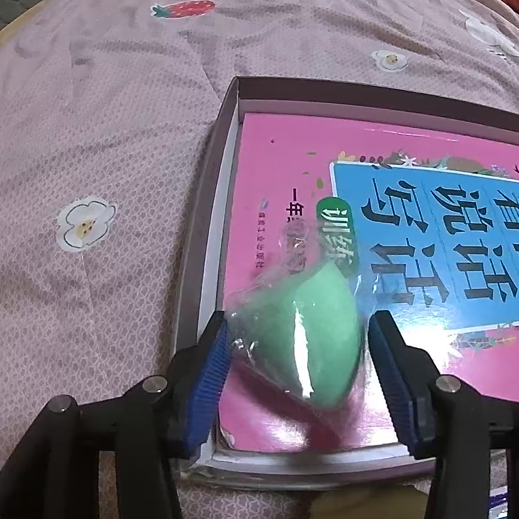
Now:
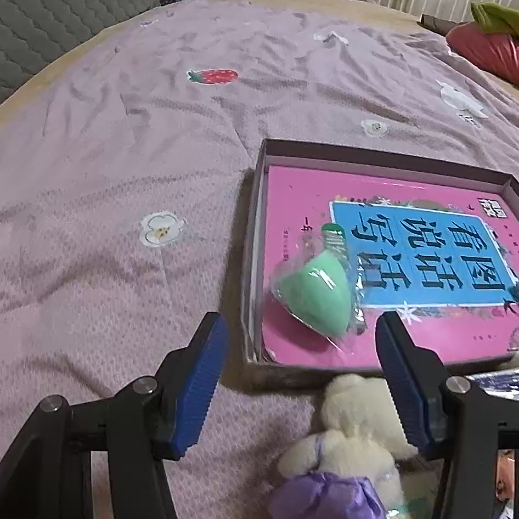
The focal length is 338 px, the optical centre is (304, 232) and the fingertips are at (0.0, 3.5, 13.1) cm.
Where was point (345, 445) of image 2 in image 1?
out of view
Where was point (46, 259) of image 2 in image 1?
out of view
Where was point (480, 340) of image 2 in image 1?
out of view
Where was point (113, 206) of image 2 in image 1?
[30, 195]
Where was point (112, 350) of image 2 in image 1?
[24, 412]
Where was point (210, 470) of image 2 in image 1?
out of view
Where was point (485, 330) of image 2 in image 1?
out of view
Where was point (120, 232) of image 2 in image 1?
[31, 235]
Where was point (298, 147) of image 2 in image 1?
[285, 86]
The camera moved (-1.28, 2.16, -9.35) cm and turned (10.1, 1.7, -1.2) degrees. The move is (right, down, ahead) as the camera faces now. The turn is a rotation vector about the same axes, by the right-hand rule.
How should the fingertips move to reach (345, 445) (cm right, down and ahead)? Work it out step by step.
Same point in image 1: out of view, so can't triangulate
Depth by eye ~ 13.2 cm
Right of the camera ~ 1.9 cm
Down from the camera ~ 9.8 cm
From the fingertips = (right, down, depth) - fingertips = (1.9, 9.8, 13.2) - (0.0, 3.5, 13.1) = (1.9, 6.3, 0.1) cm
Between the fingers? no
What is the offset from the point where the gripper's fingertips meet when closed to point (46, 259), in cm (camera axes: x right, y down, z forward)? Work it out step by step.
Same point in image 1: out of view, so can't triangulate
Depth by eye ~ 19.5 cm
Right of the camera ~ -19.0 cm
Down from the camera ~ 2.0 cm
From the fingertips = (right, down, depth) - fingertips = (-19.0, 2.0, 19.5) - (0.0, 3.5, 13.1) = (-19.0, -1.5, 6.4) cm
Between the fingers? no
